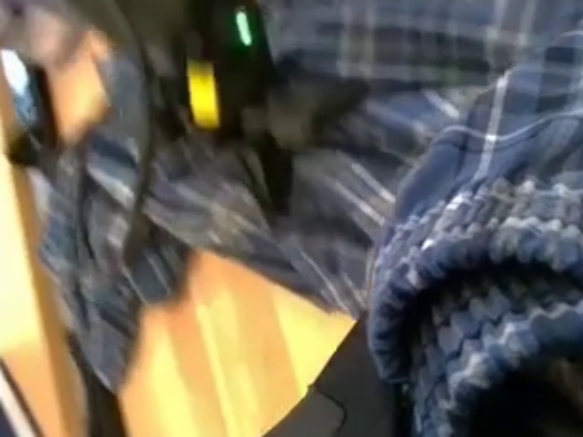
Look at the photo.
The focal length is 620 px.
**Depth estimate for the surface at (484, 373), please. Answer in centimetres. Answer in JSON.**
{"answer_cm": 7.1}

**Does the gap between the lens and the surface at (228, 432) exceed 80 cm? Answer in JSON.**
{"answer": false}

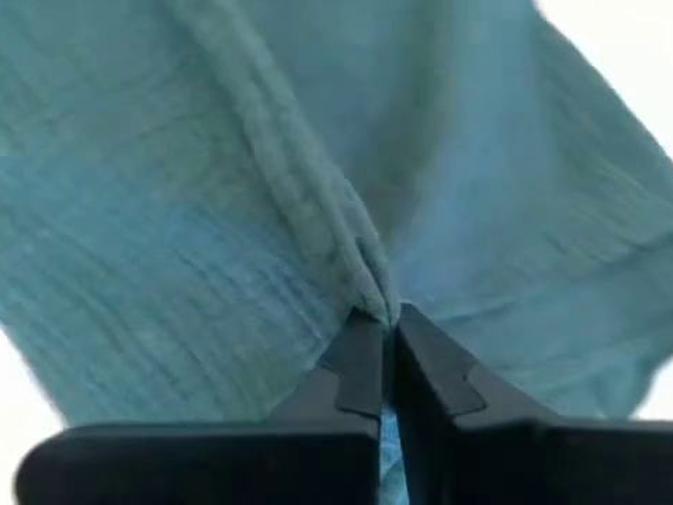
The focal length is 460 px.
**Depth estimate for the surface at (647, 18), please. Answer in centimetres. Answer in JSON.**
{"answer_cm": 22.3}

**Does the gap between the lens and the surface at (488, 421) exceed 8 cm? Answer in JSON.**
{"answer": false}

